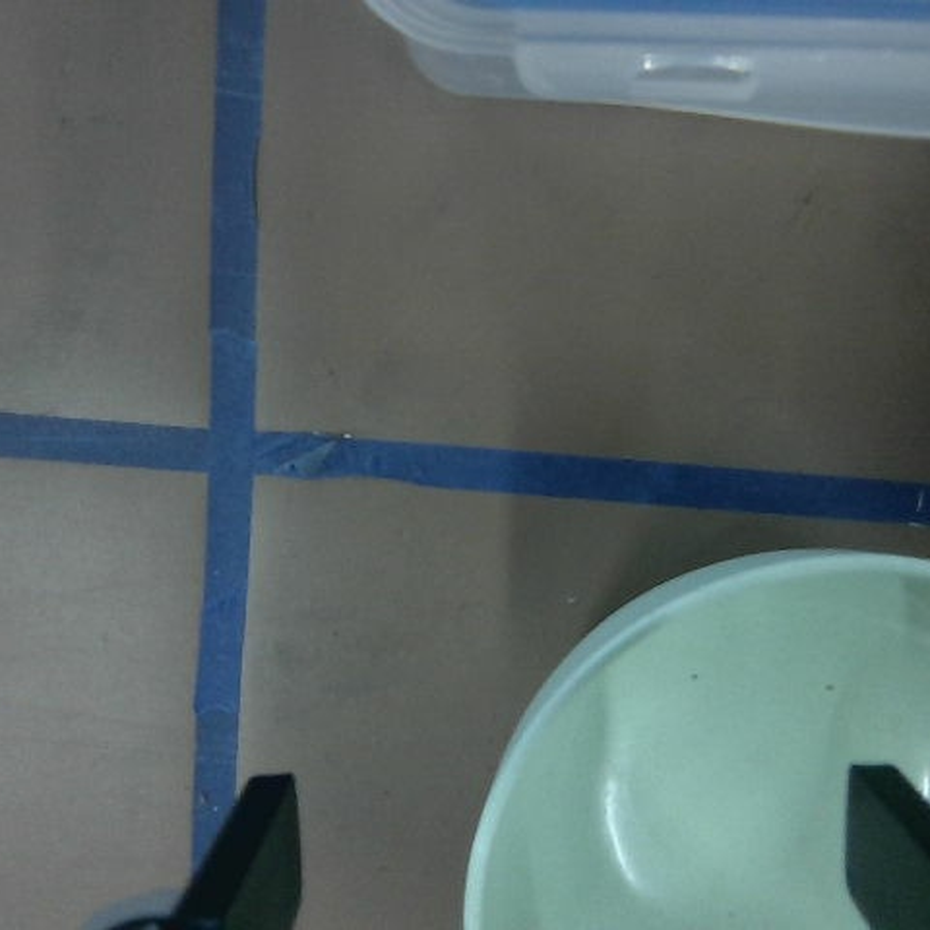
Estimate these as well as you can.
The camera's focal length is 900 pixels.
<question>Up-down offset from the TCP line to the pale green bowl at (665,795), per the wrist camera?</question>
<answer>2.8cm down</answer>
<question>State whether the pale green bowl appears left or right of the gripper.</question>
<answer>right</answer>
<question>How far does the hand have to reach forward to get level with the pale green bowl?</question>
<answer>5.4cm</answer>
